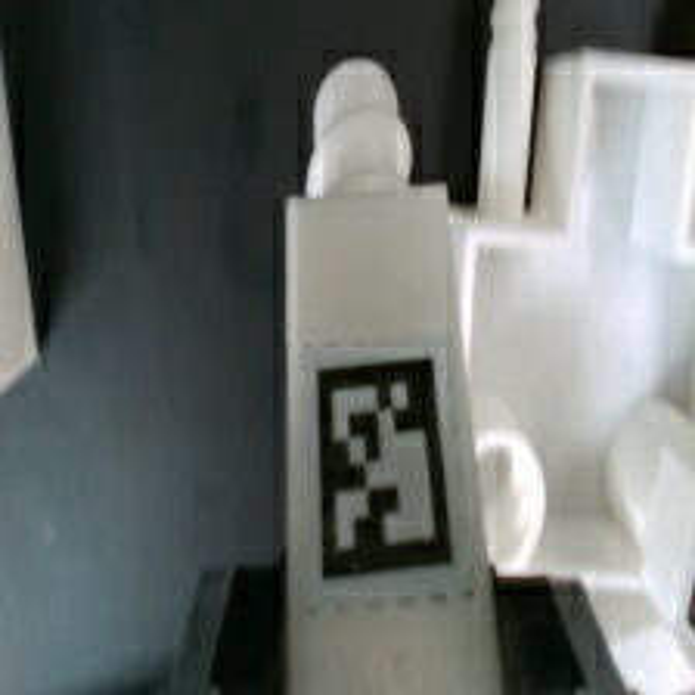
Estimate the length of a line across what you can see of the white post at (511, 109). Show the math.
True size ≈ 1.5 cm
Edge pixels: (485, 107), (531, 111)
Size in the image = √((531 - 485)² + (111 - 107)²) = 46 px
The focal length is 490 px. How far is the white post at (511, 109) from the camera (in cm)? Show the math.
Distance = focal length · true size / size in the image = 490 · 1.5 / 46 = 16.0 cm
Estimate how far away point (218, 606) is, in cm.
7.7
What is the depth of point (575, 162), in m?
0.15
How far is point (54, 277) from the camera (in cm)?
17.7
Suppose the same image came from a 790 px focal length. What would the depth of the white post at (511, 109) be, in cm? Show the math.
Distance = focal length · true size / size in the image = 790 · 1.5 / 46 = 25.8 cm
